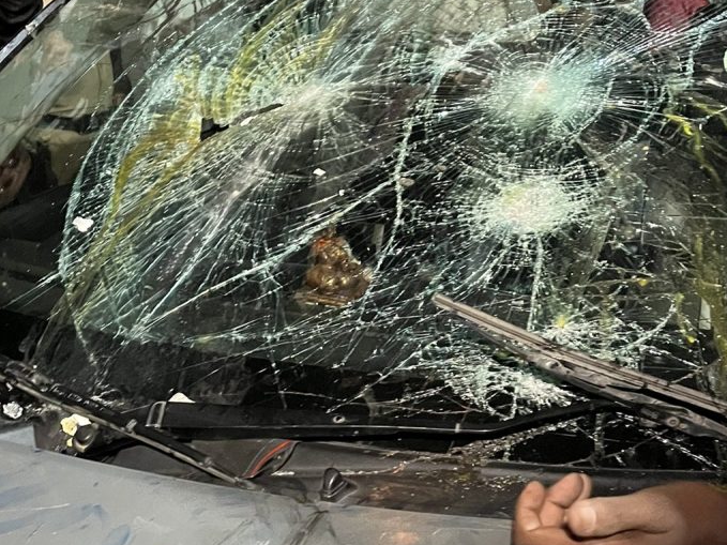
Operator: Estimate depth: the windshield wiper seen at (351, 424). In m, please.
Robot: Maybe 1.772 m.
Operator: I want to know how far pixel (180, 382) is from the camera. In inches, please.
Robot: Maybe 73.0 in.
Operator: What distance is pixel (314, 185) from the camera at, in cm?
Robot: I'd estimate 203.0 cm.
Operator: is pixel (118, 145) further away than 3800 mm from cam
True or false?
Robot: False.
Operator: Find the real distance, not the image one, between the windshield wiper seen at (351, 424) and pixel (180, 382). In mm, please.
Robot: About 206 mm apart.
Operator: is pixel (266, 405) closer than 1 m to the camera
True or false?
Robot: False.
